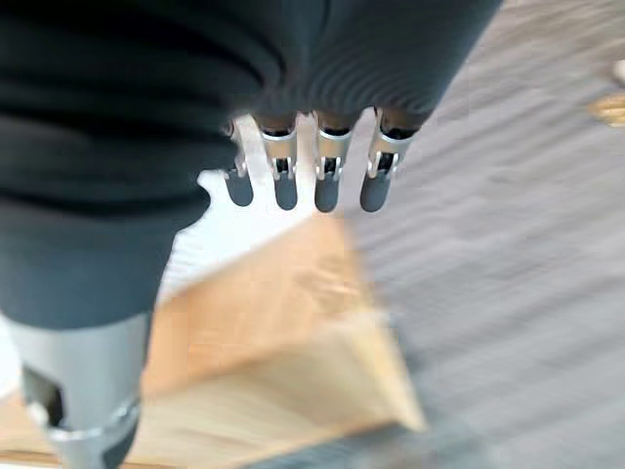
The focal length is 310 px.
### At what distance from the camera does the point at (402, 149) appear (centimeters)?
About 13.4 centimeters

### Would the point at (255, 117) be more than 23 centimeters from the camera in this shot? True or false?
False

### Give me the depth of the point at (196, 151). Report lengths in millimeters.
About 61 millimeters

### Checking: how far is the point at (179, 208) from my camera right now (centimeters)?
About 6.7 centimeters

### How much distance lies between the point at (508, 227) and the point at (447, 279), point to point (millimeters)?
About 183 millimeters

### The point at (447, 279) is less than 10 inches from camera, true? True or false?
False

